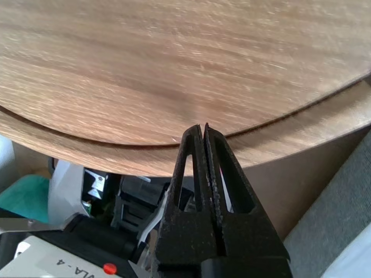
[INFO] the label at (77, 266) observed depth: 37.0 cm
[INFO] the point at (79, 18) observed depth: 12.5 cm
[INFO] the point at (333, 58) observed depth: 10.5 cm
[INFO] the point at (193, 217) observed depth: 7.8 cm
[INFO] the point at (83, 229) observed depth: 47.0 cm
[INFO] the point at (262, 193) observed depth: 83.0 cm
